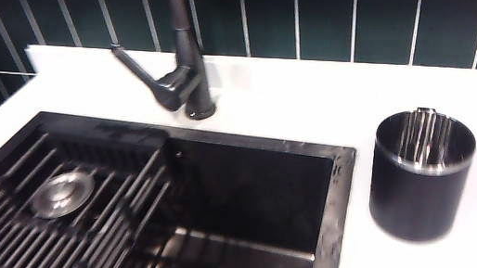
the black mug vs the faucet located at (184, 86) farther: The faucet.
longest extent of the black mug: 131 mm.
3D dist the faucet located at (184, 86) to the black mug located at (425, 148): 304 mm.
